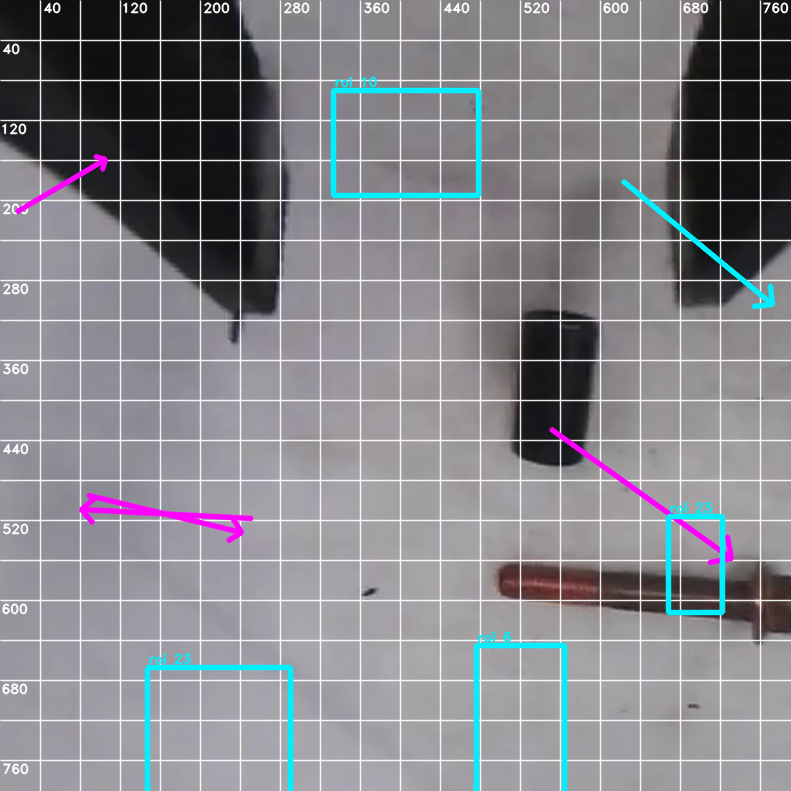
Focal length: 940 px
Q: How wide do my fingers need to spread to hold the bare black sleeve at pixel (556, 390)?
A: 18mm
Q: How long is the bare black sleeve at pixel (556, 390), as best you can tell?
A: 36mm
